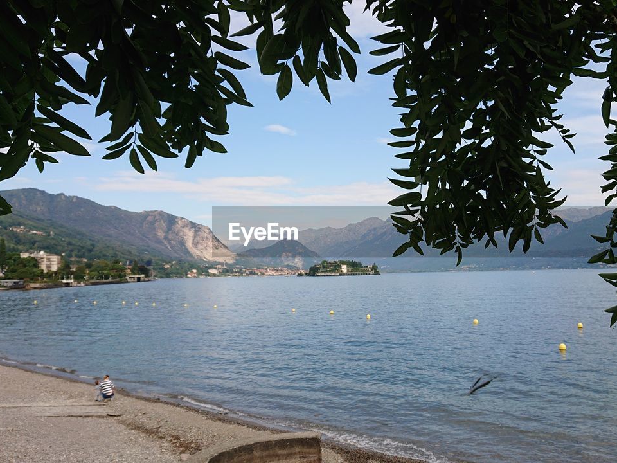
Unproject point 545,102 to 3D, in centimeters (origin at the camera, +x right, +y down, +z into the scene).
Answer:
(157, -86, 325)

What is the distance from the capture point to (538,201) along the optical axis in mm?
3032

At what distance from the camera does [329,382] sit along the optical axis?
1403 inches

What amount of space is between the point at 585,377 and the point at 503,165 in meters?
39.4

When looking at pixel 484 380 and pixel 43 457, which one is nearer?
pixel 43 457

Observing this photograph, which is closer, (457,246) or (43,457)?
(457,246)

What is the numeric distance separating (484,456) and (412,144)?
21.6 m

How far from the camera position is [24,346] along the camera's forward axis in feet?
177

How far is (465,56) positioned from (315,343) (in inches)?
2159

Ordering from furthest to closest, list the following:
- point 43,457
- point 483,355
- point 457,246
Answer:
1. point 483,355
2. point 43,457
3. point 457,246

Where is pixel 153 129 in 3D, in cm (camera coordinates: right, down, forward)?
(-42, -28, 138)

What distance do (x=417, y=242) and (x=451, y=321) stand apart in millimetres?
77539

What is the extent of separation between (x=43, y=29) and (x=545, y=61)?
227 cm

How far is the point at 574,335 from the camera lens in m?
55.7

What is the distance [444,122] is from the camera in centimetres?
250

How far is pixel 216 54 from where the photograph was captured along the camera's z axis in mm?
2384

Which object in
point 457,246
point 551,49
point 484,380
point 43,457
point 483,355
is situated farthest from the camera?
point 483,355

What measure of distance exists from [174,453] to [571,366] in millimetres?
32680

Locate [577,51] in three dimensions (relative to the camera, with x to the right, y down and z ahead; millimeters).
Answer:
(1523, -1016, 2759)

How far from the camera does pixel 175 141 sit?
2.98 m

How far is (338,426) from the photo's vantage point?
83.3 feet

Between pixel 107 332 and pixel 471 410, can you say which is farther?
pixel 107 332

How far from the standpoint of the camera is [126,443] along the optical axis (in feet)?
69.1
